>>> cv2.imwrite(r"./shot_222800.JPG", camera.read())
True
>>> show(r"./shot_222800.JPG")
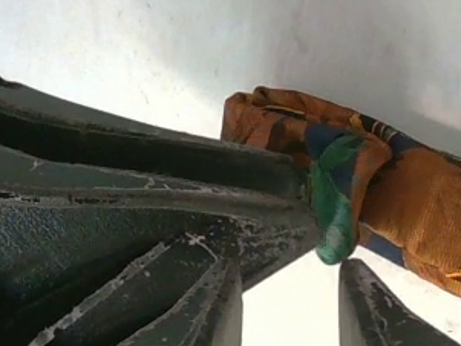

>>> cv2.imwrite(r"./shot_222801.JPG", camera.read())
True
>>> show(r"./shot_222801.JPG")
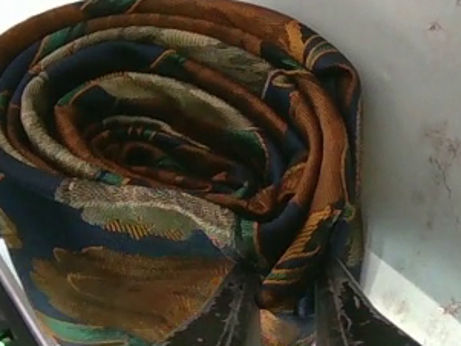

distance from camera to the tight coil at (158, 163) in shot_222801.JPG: 15.2cm
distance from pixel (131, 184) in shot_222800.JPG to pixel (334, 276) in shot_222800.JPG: 9.7cm
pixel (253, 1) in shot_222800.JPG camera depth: 21.0cm
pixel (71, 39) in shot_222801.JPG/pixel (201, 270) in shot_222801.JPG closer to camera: pixel (201, 270) in shot_222801.JPG
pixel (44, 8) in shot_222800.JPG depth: 29.7cm
